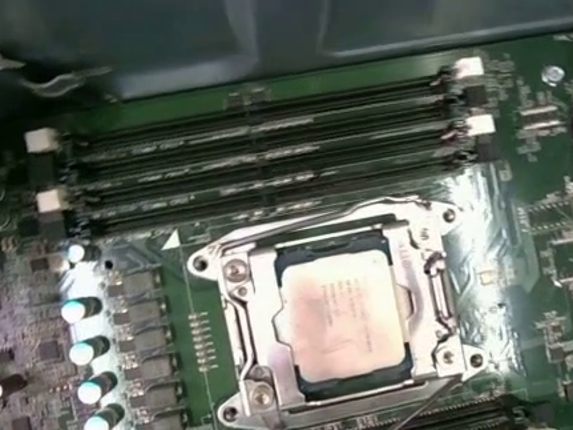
Let me know whether the metal-framed socket near [258, 368] is farther from the camera than 0.13 m. Answer yes or no.
yes
Say the depth of the cpu near [344, 318]. (in m)
0.187
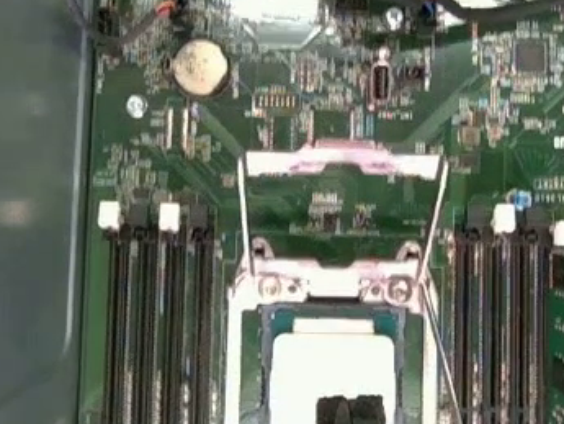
Let me know whether the motherboard socket near [252, 410] is farther from the camera than 0.46 m. Answer yes or no.
no
Say the depth of the spot at pixel [317, 131]. (in m)
0.238
